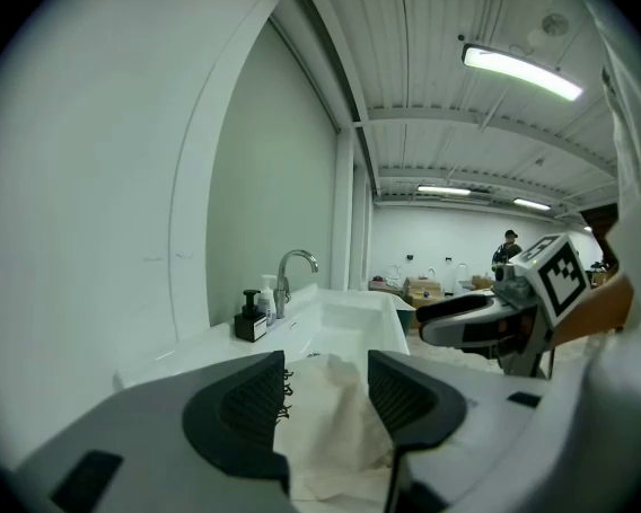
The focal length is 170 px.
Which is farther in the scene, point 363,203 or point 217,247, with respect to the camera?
point 363,203

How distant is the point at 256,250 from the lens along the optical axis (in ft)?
2.625

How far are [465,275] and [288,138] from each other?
5.393 m

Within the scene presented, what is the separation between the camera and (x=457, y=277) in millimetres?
4021

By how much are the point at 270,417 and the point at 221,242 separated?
0.658 metres

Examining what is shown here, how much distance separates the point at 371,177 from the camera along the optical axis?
3654 millimetres

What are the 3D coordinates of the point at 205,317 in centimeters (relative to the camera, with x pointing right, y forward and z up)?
(-30.8, 39.3, -15.8)

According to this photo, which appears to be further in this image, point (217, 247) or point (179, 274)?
point (217, 247)

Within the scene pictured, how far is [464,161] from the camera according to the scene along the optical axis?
8.314 feet

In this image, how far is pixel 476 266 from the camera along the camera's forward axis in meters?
3.804

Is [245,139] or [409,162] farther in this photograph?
[409,162]

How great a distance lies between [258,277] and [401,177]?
3793mm

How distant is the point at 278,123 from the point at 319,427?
4.089 feet

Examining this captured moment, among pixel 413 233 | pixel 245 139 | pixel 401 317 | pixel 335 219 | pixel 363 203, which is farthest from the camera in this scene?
pixel 413 233

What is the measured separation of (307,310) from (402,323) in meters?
1.025

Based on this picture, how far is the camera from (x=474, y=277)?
12.456 ft

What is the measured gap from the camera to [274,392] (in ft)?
0.255

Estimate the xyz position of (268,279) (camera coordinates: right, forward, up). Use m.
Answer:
(-0.169, 0.532, -0.071)

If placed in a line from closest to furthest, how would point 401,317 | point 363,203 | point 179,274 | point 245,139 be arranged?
point 179,274 < point 245,139 < point 401,317 < point 363,203

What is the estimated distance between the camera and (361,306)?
33.36 inches

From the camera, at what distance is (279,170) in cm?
93.7

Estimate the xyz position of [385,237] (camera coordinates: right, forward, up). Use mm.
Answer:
(1887, 4773, 577)

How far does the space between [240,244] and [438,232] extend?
513.1 centimetres
